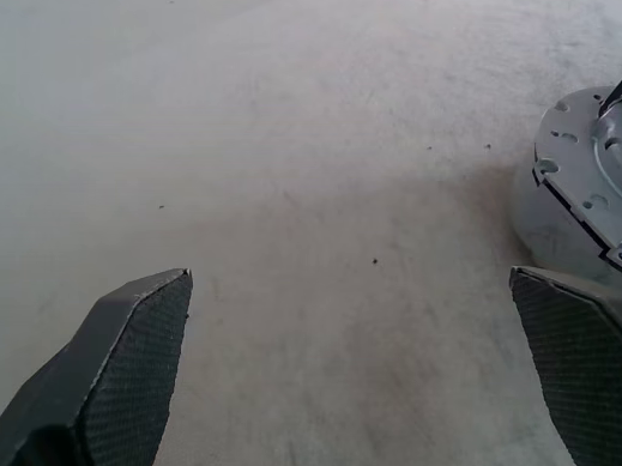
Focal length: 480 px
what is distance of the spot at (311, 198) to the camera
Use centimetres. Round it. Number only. 15
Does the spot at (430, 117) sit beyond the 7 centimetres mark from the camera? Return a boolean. true
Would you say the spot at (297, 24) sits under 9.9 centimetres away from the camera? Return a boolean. false
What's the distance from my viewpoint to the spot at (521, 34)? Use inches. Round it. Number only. 8
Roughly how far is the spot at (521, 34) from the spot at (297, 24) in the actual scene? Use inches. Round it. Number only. 4
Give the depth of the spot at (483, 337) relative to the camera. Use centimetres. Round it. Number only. 12
